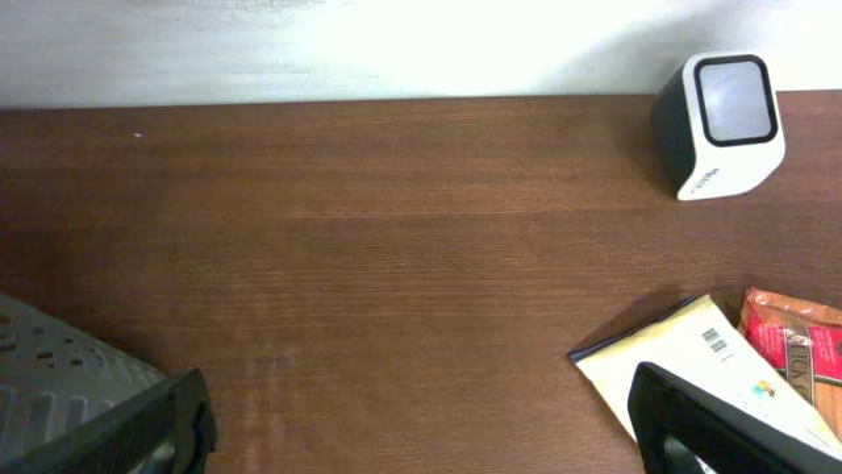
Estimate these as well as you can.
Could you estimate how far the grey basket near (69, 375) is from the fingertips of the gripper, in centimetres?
22.1 cm
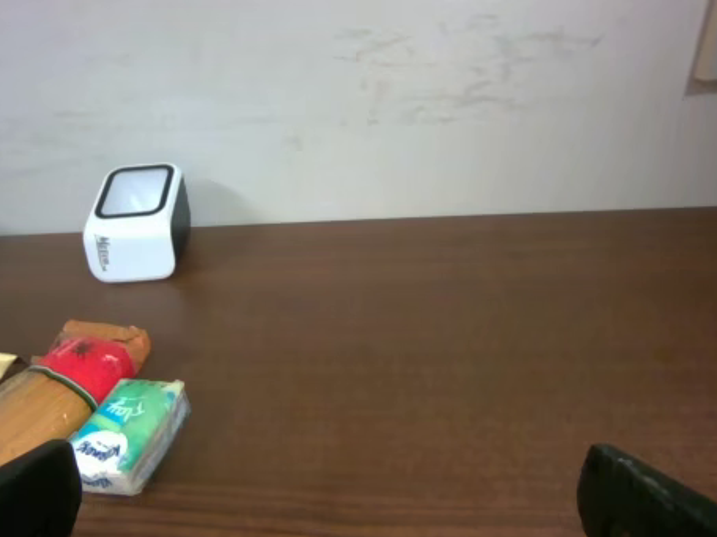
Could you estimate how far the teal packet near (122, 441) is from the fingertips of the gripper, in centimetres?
24.4 cm
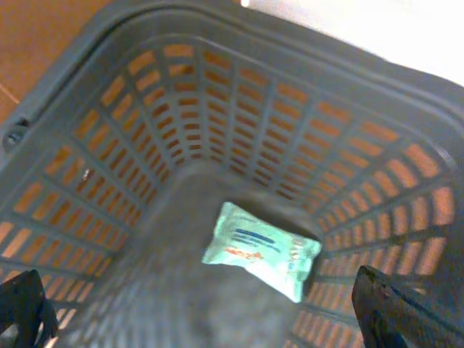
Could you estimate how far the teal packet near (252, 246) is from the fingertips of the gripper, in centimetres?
31.3 cm
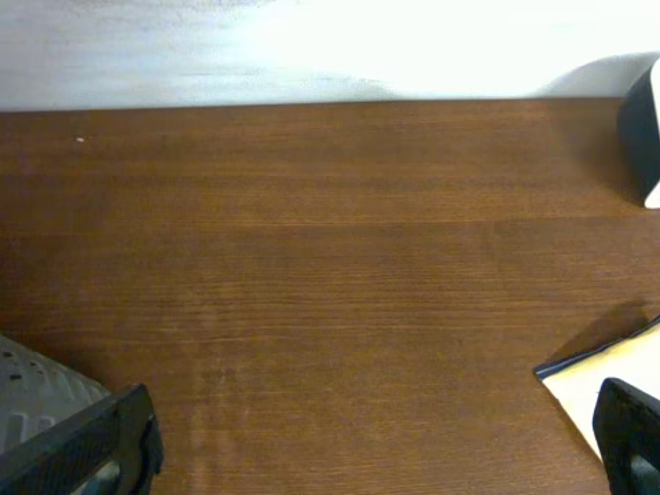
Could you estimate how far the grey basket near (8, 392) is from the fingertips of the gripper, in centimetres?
22.2 cm
